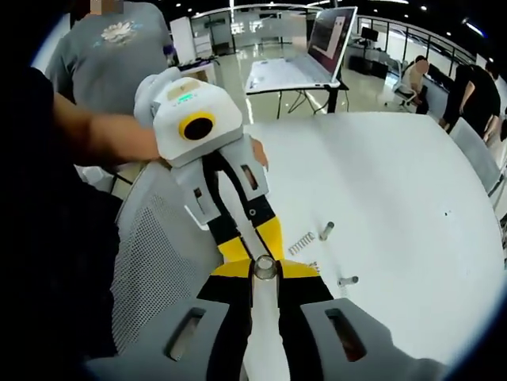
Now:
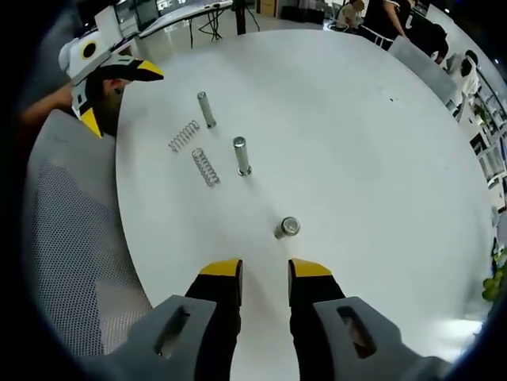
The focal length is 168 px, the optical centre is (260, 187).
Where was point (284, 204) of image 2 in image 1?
hidden
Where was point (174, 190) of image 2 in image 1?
hidden
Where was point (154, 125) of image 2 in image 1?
hidden
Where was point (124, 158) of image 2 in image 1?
hidden
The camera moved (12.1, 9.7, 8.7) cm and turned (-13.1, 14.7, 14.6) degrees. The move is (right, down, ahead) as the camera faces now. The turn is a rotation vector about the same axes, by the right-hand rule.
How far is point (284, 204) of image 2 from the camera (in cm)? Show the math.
In image 1: hidden, so can't triangulate
Depth by eye: about 18.4 cm
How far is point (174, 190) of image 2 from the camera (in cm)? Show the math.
In image 1: hidden, so can't triangulate
Depth by eye: about 19.2 cm
